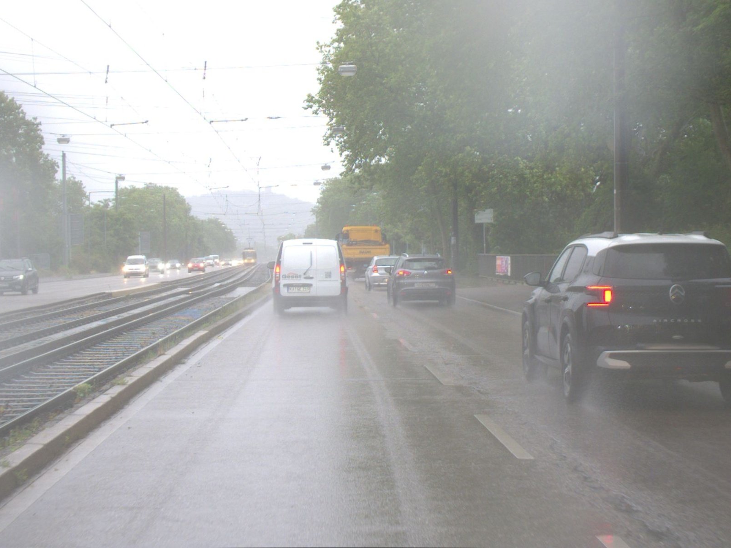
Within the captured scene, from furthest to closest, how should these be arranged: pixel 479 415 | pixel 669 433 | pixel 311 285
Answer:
1. pixel 311 285
2. pixel 479 415
3. pixel 669 433

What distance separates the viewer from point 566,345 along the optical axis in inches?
549

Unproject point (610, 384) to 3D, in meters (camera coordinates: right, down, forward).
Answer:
(2.15, 0.97, 13.84)

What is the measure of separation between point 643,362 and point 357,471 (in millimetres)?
3860

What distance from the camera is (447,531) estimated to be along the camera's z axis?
8577 millimetres

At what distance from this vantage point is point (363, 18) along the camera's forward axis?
79.4 meters

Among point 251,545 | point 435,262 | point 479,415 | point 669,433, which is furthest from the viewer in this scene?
point 435,262

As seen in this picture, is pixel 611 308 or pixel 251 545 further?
pixel 611 308

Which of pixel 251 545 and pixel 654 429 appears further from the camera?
pixel 654 429

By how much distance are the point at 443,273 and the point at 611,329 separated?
92.9ft

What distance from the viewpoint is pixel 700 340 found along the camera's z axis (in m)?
13.7

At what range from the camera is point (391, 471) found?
1085cm

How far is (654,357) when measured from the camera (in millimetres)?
13770

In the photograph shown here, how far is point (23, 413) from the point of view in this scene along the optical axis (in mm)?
17265

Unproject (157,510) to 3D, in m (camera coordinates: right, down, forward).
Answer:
(-1.21, 1.37, 9.12)

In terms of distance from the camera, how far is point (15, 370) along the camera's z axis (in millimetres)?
24314

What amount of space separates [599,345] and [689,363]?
781 mm

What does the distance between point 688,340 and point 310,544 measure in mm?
6400

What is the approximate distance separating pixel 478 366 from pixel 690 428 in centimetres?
656

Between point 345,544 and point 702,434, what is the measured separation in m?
5.86

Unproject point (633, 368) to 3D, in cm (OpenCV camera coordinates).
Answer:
(234, 82, 1373)

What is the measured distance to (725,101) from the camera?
33.5 m

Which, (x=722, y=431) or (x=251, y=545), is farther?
(x=722, y=431)
